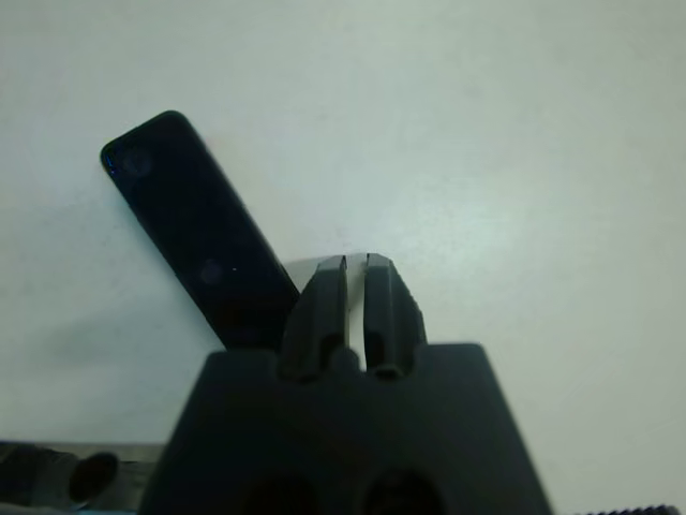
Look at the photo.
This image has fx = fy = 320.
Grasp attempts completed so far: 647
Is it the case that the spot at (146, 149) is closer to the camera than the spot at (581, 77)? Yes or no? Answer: Yes.
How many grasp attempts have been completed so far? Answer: So far, 647 grasp attempts have been completed.
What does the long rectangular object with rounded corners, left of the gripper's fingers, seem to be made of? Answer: It seems to be made of smooth, glossy plastic or glass.
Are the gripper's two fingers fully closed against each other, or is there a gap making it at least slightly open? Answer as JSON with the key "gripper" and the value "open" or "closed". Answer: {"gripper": "open"}
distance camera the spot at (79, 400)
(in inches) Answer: Approximately 4.5 in.
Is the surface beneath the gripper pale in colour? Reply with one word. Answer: Yes
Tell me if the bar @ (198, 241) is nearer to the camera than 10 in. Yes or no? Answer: Yes.
